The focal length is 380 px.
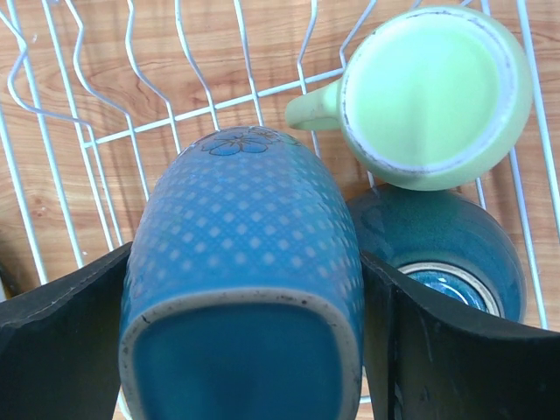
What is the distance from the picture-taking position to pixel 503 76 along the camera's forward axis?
12.2 centimetres

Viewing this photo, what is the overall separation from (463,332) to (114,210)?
0.28 metres

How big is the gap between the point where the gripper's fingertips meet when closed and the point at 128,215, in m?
0.18

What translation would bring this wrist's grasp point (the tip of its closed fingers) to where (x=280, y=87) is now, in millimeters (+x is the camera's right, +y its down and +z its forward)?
(13, -96, 90)

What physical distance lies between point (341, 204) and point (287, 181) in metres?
0.02

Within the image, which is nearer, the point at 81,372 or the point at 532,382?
the point at 532,382

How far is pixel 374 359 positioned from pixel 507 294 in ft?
0.33

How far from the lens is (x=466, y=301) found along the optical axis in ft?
0.56

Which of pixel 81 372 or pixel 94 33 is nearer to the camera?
pixel 81 372

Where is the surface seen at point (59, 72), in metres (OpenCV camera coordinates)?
(-0.174, -0.109, 0.285)

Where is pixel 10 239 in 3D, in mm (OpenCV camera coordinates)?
(-231, 25, 307)

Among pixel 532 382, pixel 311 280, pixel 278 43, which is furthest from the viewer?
pixel 278 43

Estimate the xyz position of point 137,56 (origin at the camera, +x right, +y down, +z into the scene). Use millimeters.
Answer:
(-107, -115, 275)

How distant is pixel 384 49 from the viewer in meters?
0.14

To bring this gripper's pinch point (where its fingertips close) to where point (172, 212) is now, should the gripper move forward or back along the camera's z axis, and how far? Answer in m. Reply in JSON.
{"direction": "back", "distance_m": 0.046}

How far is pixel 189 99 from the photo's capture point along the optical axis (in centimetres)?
27.4

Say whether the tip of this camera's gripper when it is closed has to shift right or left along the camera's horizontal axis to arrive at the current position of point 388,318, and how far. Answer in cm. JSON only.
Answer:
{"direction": "right", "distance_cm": 4.3}

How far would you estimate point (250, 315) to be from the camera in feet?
0.27

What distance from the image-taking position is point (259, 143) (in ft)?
0.41

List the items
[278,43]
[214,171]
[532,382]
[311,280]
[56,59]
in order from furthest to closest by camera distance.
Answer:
1. [56,59]
2. [278,43]
3. [214,171]
4. [311,280]
5. [532,382]

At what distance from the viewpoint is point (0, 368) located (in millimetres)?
64

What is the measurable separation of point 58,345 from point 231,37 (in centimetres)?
23.9

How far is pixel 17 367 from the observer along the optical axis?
0.07 m

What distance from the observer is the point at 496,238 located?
195 mm

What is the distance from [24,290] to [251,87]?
257 mm

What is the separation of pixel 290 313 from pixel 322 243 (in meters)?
0.02

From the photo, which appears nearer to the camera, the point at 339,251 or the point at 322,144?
the point at 339,251
